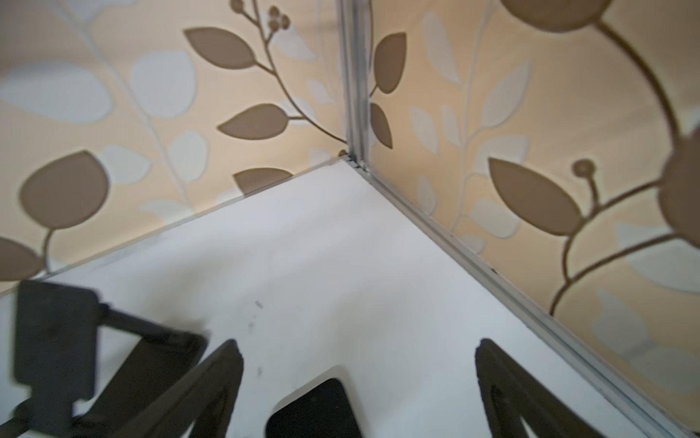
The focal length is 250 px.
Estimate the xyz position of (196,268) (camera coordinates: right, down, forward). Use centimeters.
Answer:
(-21.5, 6.9, 32.4)

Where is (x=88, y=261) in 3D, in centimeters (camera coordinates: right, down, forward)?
(-39.5, 6.8, 35.7)

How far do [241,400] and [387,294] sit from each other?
16.7 cm

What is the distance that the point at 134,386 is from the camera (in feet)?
0.73

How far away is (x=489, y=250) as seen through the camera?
1.153 ft

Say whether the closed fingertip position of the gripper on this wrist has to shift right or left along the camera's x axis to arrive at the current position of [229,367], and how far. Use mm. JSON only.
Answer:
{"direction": "left", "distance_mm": 45}

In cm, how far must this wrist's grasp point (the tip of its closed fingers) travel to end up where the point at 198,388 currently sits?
5.1

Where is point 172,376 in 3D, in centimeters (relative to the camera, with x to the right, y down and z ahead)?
(-17.3, 14.2, 22.7)

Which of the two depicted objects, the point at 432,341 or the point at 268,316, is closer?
the point at 432,341

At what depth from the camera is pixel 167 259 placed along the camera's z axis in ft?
1.10

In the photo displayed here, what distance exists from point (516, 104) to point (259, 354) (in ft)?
1.15

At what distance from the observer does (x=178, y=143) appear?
359mm

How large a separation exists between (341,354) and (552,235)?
0.25m

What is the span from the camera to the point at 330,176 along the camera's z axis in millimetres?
450

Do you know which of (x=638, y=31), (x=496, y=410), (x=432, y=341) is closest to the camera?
(x=496, y=410)

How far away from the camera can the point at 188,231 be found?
0.37 meters

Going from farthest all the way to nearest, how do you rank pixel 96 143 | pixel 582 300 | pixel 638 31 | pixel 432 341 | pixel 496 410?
pixel 96 143 > pixel 582 300 > pixel 432 341 > pixel 638 31 > pixel 496 410

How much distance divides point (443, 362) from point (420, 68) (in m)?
0.33

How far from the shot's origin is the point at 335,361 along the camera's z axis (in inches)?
9.31

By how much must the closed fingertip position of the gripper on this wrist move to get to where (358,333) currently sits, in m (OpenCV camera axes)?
(0.001, 0.067, 0.159)

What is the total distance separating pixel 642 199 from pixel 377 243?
25.0 centimetres

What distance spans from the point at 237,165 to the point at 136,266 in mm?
193

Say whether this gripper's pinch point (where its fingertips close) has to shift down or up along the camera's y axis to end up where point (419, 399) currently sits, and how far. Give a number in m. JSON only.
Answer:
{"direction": "down", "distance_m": 0.101}

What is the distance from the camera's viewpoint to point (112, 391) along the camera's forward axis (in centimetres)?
22.2

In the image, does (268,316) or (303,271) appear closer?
(268,316)

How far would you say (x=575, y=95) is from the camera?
0.686 feet

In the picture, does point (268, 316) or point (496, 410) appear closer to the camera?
point (496, 410)
